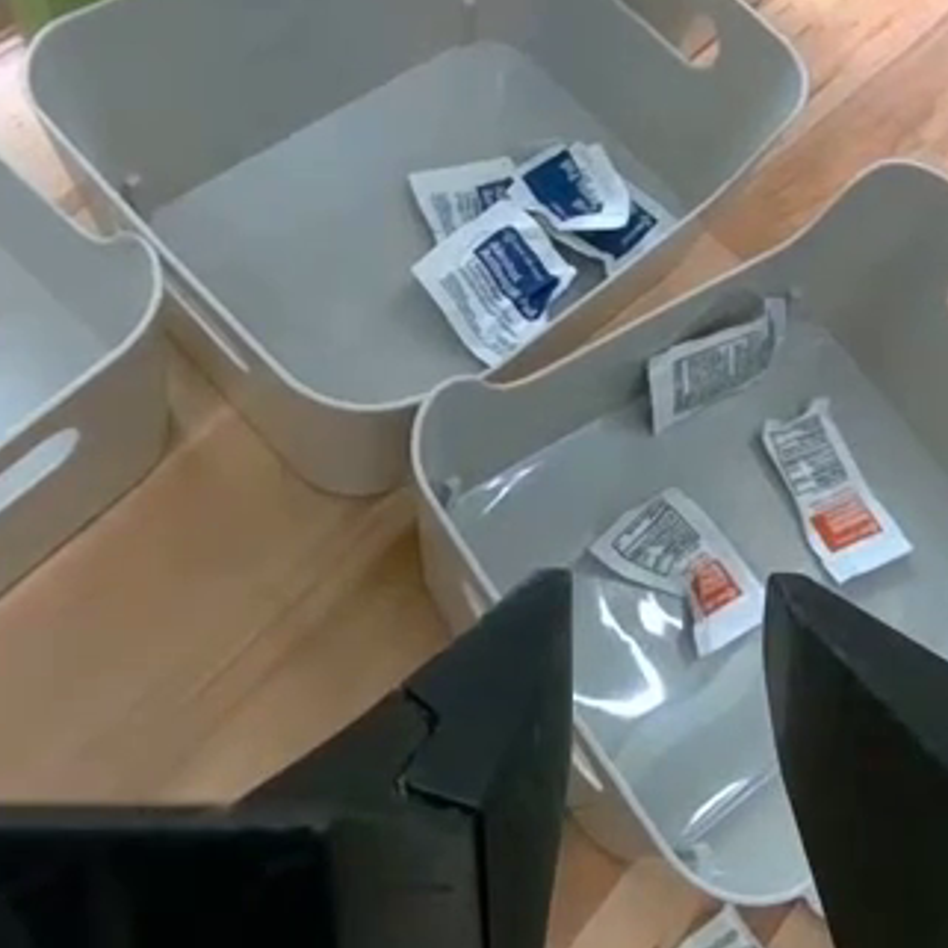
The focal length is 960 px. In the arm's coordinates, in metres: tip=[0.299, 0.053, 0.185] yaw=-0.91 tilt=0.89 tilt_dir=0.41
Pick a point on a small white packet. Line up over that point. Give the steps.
Small white packet: pixel (857, 541)
Where the gripper would land: (433, 831)
Error right in the image ≈ 0.134 m
Error up in the image ≈ 0.094 m
Image right, in the arm's axes = (cos(yaw), sin(yaw)) = (cos(-0.91), sin(-0.91)) = (0.614, -0.790)
Image up, in the arm's axes = (-sin(yaw), cos(yaw)) = (0.790, 0.614)
Move = error right * image right + error up * image up = 0.134 * (0.614, -0.790) + 0.094 * (0.790, 0.614) = (0.157, -0.048) m
New position = tip + move = (0.299, 0.053) + (0.157, -0.048) = (0.456, 0.005) m
Distance to move = sqrt(0.157^2 + (-0.048)^2) = 0.164 m
Lined up already (within 0.02 m)? 0.164 >= 0.02, so no
